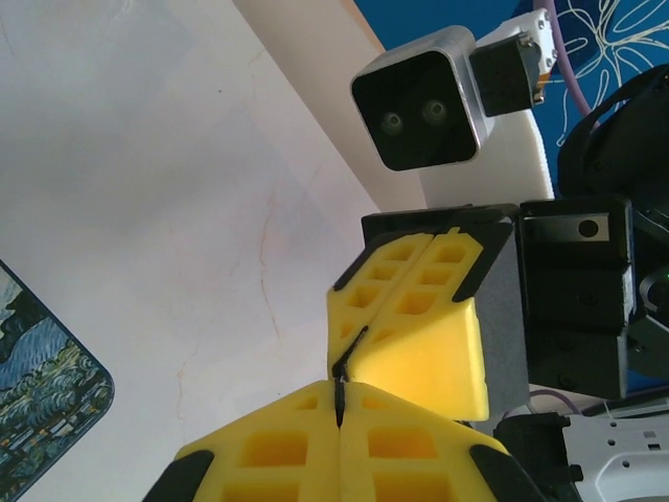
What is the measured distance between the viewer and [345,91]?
61.7 cm

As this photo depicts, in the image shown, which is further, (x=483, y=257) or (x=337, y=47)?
(x=337, y=47)

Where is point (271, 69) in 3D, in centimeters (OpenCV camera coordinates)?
(-8.9, -25.3, 57.2)

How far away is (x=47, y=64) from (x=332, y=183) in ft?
1.11

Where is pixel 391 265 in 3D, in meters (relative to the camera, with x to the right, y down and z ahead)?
(0.019, 0.005, 0.138)

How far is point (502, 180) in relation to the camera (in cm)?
16.3

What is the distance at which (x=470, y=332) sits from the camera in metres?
0.11

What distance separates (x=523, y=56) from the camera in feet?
0.43

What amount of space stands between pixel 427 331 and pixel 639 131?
0.15 metres

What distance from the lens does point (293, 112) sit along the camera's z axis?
569mm

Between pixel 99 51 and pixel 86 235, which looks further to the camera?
pixel 99 51

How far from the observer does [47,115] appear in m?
0.30

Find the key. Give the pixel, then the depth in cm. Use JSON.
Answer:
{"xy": [352, 347], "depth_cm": 10.9}

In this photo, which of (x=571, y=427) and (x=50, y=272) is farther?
(x=571, y=427)

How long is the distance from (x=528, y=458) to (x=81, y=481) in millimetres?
365

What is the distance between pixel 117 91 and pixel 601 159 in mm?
371

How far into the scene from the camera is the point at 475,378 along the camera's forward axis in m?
0.11

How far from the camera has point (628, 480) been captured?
1.115 ft
